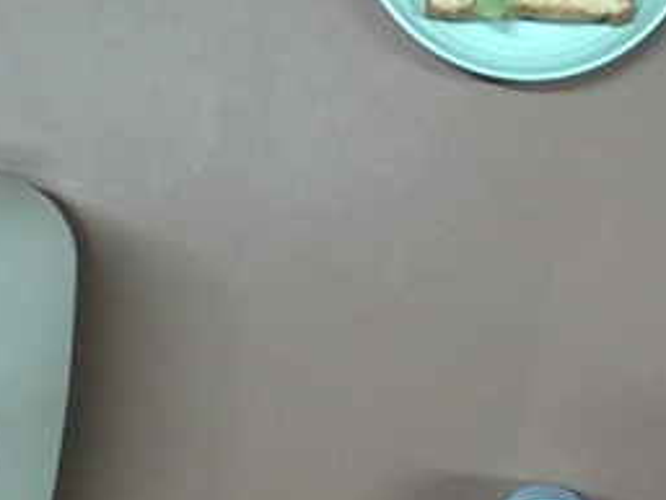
the spot at pixel 418,465 z distance from camera	61 cm
depth reading for the spot at pixel 504,309	60 cm
depth of the spot at pixel 566,159	59 cm
camera range to the spot at pixel 257,260	62 cm
the spot at pixel 32,185 depth (from camera)	64 cm
sensor-to-spot at pixel 496,32 distance	59 cm
